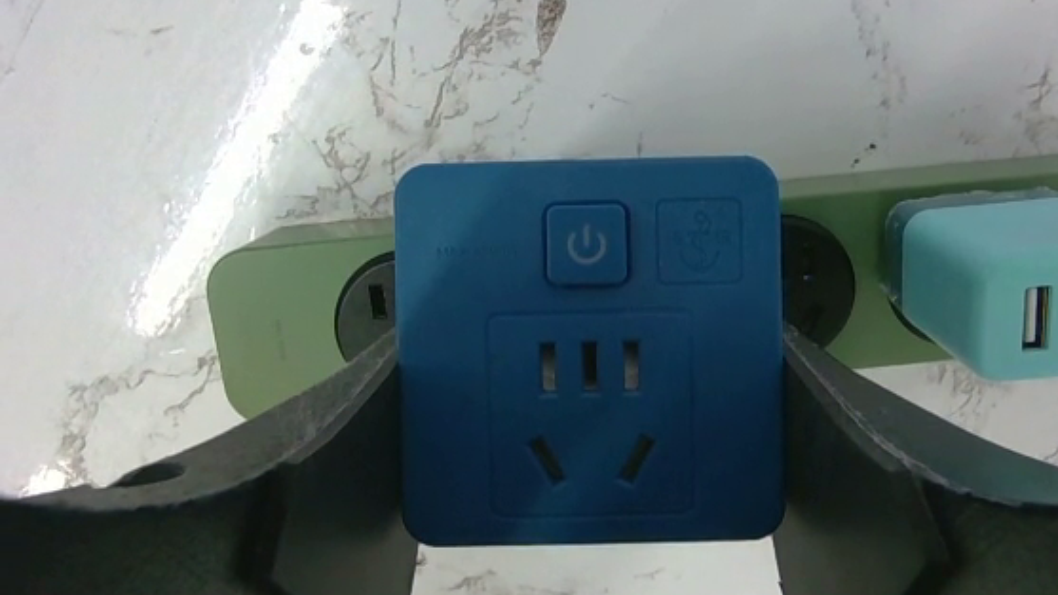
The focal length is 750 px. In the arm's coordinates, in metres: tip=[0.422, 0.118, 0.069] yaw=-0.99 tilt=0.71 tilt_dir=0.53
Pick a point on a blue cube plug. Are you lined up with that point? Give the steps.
Blue cube plug: pixel (589, 305)
Where the gripper would land if lowered straight down: (594, 333)
Gap right in the image ≈ -0.001 m
Gap up in the image ≈ 0.014 m
Image right, in the arm's axes = (cos(yaw), sin(yaw)) = (cos(-0.99), sin(-0.99)) = (0.549, -0.836)
Image up, in the arm's axes = (-sin(yaw), cos(yaw)) = (0.836, 0.549)
Move = gap right * image right + gap up * image up = -0.001 * (0.549, -0.836) + 0.014 * (0.836, 0.549) = (0.011, 0.009) m
Goal = tip + move = (0.422, 0.118) + (0.011, 0.009) = (0.433, 0.127) m
Distance to move = sqrt(0.011^2 + 0.009^2) = 0.014 m
Lined up (within 0.02 m)? 0.014 < 0.02, so yes
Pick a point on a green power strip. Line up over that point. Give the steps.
Green power strip: pixel (276, 289)
Where the gripper would land if lowered straight down: (594, 333)
Gap right in the image ≈ -0.075 m
Gap up in the image ≈ 0.003 m
Image right, in the arm's axes = (cos(yaw), sin(yaw)) = (cos(-0.99), sin(-0.99)) = (0.549, -0.836)
Image up, in the arm's axes = (-sin(yaw), cos(yaw)) = (0.836, 0.549)
Move = gap right * image right + gap up * image up = -0.075 * (0.549, -0.836) + 0.003 * (0.836, 0.549) = (-0.039, 0.064) m
Goal = tip + move = (0.422, 0.118) + (-0.039, 0.064) = (0.383, 0.182) m
Distance to move = sqrt((-0.039)^2 + 0.064^2) = 0.075 m
Already lined up (within 0.02 m)? 0.075 >= 0.02, so no
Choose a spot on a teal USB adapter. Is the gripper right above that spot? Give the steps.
Teal USB adapter: pixel (1039, 284)
Where the gripper would land if lowered straight down: (594, 333)
Gap right in the image ≈ 0.080 m
Gap up in the image ≈ 0.014 m
Image right, in the arm's axes = (cos(yaw), sin(yaw)) = (cos(-0.99), sin(-0.99)) = (0.549, -0.836)
Image up, in the arm's axes = (-sin(yaw), cos(yaw)) = (0.836, 0.549)
Move = gap right * image right + gap up * image up = 0.080 * (0.549, -0.836) + 0.014 * (0.836, 0.549) = (0.056, -0.059) m
Goal = tip + move = (0.422, 0.118) + (0.056, -0.059) = (0.478, 0.059) m
Distance to move = sqrt(0.056^2 + (-0.059)^2) = 0.081 m
Lined up (within 0.02 m)? 0.081 >= 0.02, so no
